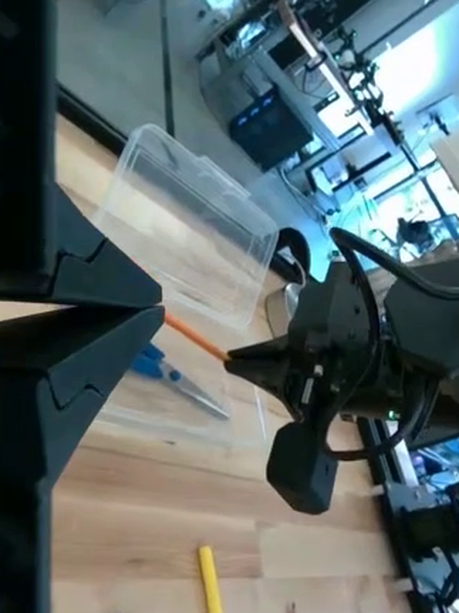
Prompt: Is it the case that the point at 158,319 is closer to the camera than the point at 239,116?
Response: yes

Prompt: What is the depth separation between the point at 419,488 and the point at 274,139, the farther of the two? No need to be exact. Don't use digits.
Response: two hundred sixty-one centimetres

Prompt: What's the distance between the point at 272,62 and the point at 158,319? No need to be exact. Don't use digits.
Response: three hundred sixty-two centimetres

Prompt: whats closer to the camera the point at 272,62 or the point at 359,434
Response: the point at 359,434

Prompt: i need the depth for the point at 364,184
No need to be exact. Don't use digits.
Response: four hundred six centimetres

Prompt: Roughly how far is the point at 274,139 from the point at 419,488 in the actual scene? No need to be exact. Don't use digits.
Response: three hundred one centimetres

